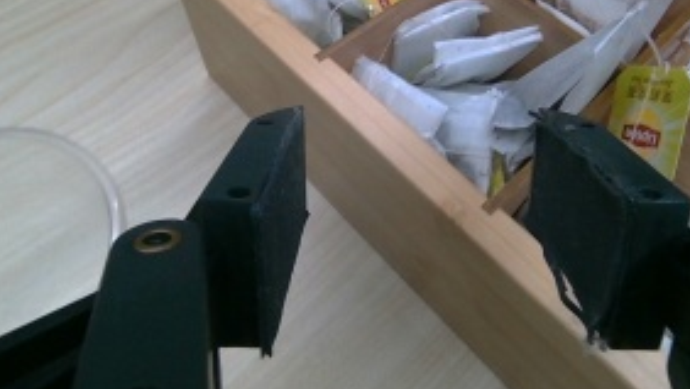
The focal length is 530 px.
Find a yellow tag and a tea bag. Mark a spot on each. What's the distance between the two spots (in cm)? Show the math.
Yellow tag: pixel (652, 89), depth ≈ 14.8 cm
Tea bag: pixel (473, 57), depth ≈ 17.6 cm
Gap across the image ≈ 4.7 cm
Depth gap = 17.6 - 14.8 = 2.8 cm
Distance = √(gap across the image² + depth gap²) = √(4.7² + 2.8²) = 5.5 cm
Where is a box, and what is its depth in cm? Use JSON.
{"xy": [446, 236], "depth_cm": 14.9}
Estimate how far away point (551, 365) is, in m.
0.14
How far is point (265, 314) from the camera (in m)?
0.07
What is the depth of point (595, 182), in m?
0.08
